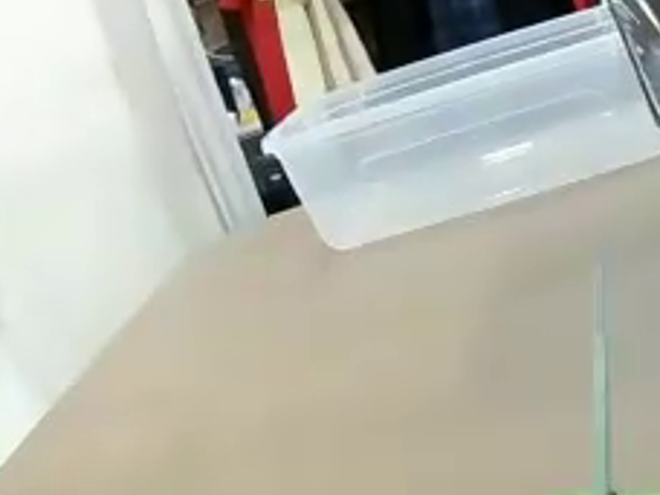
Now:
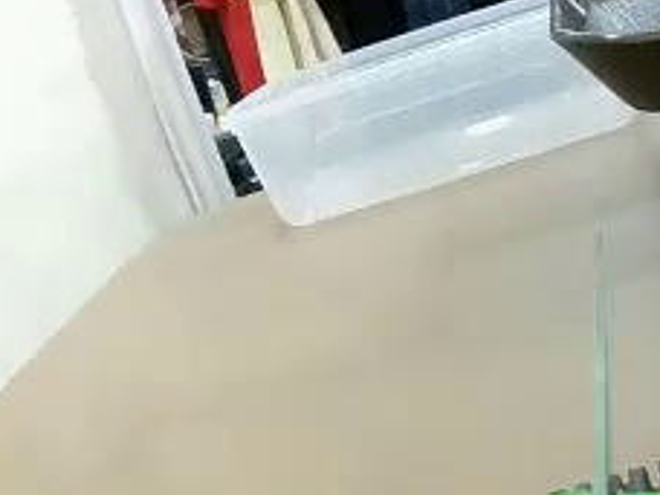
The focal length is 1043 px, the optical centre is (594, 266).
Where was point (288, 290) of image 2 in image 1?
[336, 321]
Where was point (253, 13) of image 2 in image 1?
[278, 16]
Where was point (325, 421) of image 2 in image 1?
[392, 470]
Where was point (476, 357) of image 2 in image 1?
[541, 407]
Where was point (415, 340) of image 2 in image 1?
[475, 384]
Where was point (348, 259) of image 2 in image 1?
[396, 289]
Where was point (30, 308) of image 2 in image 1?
[54, 310]
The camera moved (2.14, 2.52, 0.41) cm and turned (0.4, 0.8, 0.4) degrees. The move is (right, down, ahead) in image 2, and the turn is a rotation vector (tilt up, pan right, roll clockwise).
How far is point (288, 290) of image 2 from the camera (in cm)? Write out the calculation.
In image 1: (336, 321)
Lens distortion: too large to triangulate
Depth ≈ 63.8 cm
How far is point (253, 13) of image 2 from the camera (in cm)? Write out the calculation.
In image 1: (278, 16)
Lens distortion: too large to triangulate
Depth ≈ 194.2 cm
